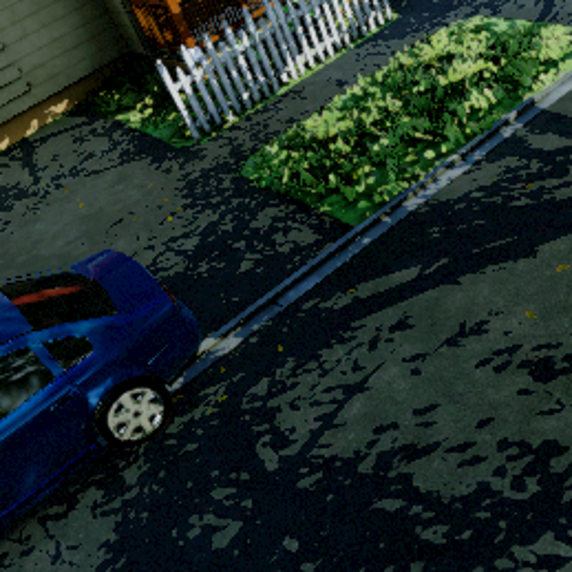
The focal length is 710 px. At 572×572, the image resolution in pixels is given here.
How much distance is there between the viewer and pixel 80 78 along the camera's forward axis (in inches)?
569

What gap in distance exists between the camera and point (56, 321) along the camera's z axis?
6341mm

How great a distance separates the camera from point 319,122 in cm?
1002

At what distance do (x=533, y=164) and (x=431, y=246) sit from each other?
155 cm

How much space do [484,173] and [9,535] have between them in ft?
19.1

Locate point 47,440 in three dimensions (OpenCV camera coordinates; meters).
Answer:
(-1.85, 1.26, 5.76)

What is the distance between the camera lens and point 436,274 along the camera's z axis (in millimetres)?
6584

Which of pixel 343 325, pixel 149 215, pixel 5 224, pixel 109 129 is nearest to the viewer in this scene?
pixel 343 325

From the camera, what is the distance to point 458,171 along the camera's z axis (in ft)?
26.1

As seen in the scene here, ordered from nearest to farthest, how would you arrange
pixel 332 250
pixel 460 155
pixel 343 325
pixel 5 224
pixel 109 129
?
1. pixel 343 325
2. pixel 332 250
3. pixel 460 155
4. pixel 5 224
5. pixel 109 129

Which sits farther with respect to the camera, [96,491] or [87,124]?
[87,124]

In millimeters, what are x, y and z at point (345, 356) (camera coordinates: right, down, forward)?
(552, 644, 6160)

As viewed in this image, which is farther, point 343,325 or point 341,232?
point 341,232

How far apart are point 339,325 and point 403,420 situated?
147cm

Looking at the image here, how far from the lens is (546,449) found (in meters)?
4.56

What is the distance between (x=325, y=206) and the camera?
27.4 feet

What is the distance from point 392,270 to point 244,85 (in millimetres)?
6341

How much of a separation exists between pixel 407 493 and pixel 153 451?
96.0 inches

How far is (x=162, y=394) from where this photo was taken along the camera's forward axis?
6186 millimetres

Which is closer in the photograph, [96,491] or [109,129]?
[96,491]

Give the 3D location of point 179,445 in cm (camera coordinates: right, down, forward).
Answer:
(-88, 139, 609)

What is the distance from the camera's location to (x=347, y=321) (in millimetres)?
6546

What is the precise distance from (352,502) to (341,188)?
442 centimetres
